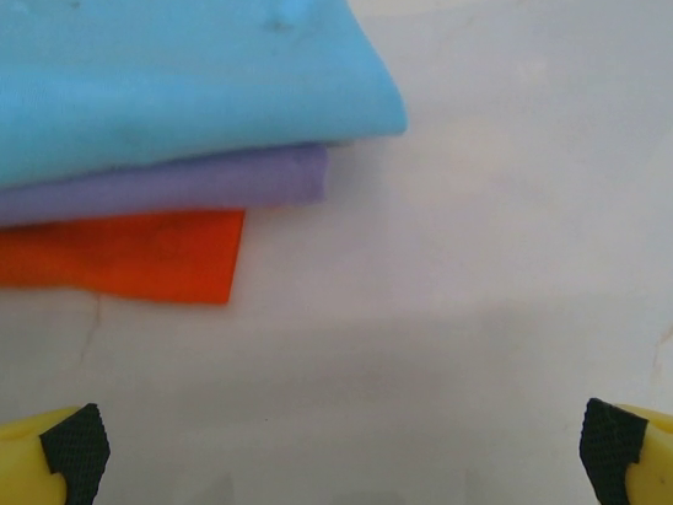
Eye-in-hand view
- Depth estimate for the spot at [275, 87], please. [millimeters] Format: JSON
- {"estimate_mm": 142}
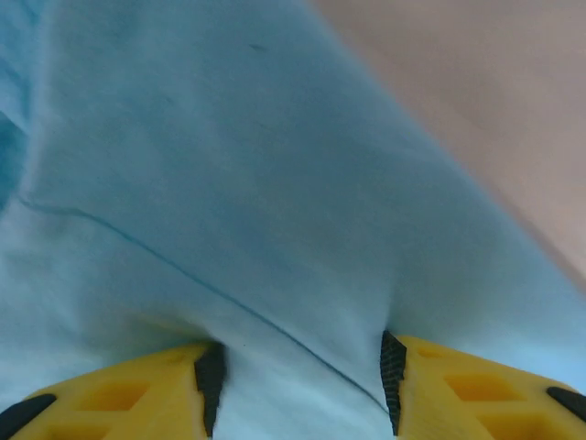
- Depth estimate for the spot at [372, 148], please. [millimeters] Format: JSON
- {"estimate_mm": 77}
